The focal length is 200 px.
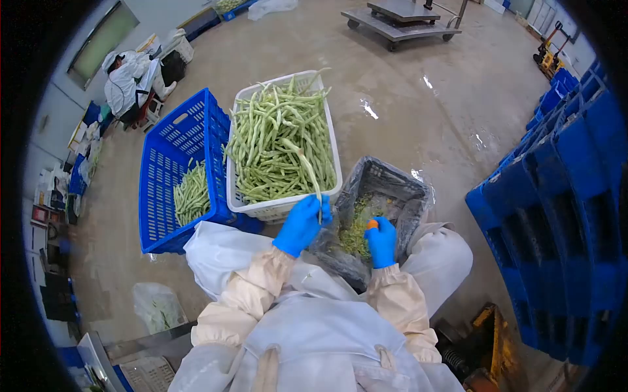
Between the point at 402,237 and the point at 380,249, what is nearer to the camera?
the point at 380,249

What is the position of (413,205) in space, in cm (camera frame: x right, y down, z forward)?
(29.1, -1.1, 65.1)

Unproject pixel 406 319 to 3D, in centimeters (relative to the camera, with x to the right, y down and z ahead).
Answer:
(15.4, 22.1, 33.8)

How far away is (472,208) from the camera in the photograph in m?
0.710

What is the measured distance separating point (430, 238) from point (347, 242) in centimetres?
39.8

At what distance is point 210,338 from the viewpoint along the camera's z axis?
218 millimetres

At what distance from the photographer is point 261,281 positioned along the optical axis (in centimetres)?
33.6

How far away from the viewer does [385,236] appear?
415 millimetres

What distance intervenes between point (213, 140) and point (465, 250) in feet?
2.779

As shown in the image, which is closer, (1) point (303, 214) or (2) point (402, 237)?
(1) point (303, 214)

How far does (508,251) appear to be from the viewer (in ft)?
1.881

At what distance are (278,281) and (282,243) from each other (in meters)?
0.073

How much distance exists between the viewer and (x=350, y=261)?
697 mm

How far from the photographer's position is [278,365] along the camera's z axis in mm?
171

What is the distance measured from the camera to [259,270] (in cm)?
34.1

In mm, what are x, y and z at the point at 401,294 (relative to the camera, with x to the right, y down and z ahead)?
(144, 170, 358)

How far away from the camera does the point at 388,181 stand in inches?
28.66

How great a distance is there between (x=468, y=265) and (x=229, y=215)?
69.1 centimetres

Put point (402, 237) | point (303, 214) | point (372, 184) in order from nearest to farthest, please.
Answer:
point (303, 214), point (402, 237), point (372, 184)

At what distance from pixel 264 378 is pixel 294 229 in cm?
27.0

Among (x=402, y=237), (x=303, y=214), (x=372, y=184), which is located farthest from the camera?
(x=372, y=184)

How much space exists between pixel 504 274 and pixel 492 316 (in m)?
0.226
